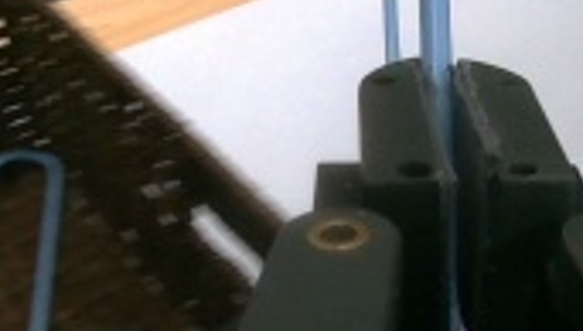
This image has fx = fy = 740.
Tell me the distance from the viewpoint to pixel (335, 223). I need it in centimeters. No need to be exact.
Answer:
8
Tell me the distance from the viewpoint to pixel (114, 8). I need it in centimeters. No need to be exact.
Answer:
58
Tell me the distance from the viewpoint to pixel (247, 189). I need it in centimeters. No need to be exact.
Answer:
26
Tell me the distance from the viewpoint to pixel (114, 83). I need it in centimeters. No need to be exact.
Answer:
31
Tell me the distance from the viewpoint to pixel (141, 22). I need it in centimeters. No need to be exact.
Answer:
56
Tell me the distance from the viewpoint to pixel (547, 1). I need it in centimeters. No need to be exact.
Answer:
61
